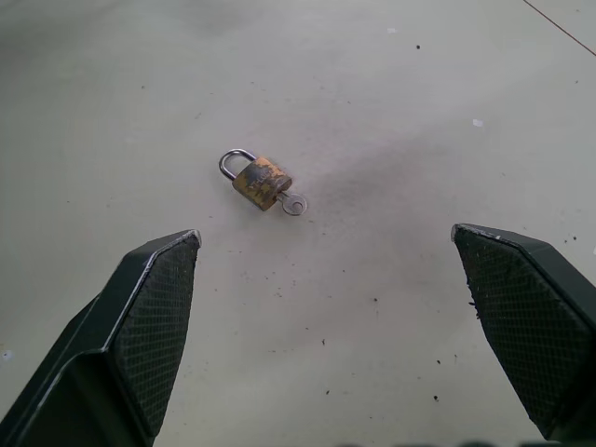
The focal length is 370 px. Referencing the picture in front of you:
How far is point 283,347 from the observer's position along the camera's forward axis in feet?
0.533

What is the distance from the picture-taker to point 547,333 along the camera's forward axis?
6.5 centimetres

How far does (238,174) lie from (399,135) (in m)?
0.097

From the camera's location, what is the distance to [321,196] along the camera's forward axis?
203 mm

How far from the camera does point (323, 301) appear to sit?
173 millimetres

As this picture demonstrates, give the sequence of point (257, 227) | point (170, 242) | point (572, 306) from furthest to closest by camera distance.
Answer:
point (257, 227) > point (170, 242) > point (572, 306)

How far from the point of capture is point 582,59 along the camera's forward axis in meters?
0.235

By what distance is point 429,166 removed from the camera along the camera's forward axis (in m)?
0.205

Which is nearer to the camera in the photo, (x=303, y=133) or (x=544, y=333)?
(x=544, y=333)

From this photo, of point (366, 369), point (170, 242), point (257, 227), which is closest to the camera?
point (170, 242)

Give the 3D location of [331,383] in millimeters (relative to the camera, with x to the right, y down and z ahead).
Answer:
(16, 66, 152)

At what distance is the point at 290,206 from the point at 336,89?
9.2 cm

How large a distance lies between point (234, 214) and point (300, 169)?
46 millimetres

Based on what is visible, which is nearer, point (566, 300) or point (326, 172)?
point (566, 300)

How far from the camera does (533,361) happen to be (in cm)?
7.0

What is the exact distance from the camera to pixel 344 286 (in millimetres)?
176

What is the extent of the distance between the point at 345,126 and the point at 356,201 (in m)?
0.054

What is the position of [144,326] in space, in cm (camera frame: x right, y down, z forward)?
(-2.7, 1.9, 6.6)

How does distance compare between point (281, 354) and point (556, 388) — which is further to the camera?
point (281, 354)

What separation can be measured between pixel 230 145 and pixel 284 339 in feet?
0.393

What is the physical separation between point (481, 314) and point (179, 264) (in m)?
0.074

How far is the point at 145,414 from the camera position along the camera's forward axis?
0.065 meters

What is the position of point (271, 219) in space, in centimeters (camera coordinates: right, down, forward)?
(-1.2, -0.2, 19.8)
